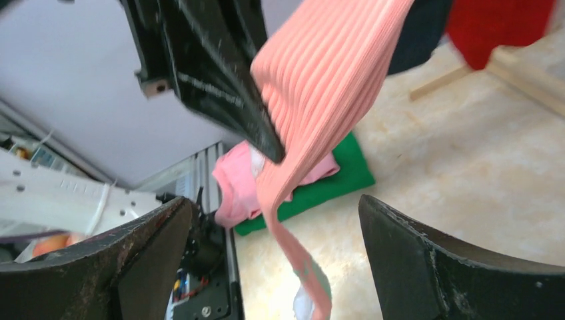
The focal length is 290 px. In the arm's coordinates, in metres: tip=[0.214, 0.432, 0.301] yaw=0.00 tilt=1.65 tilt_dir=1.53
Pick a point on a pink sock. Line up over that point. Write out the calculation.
Pink sock: pixel (322, 60)
Where the gripper would land: (276, 203)
Error right in the image ≈ 0.043 m
Error up in the image ≈ 0.016 m
Image right, in the arm's axes = (cos(yaw), sin(yaw)) = (cos(0.00), sin(0.00)) = (1.000, 0.000)
Image up, in the arm's axes = (-sin(yaw), cos(yaw)) = (0.000, 1.000)
Move = error right * image right + error up * image up = 0.043 * (1.000, 0.000) + 0.016 * (0.000, 1.000) = (0.043, 0.016) m
Goal = tip + move = (0.214, 0.432) + (0.043, 0.016) = (0.257, 0.448) m
Length of the move = sqrt(0.043^2 + 0.016^2) = 0.046 m
Lined up before moving (within 0.02 m)? 0.046 >= 0.02, so no
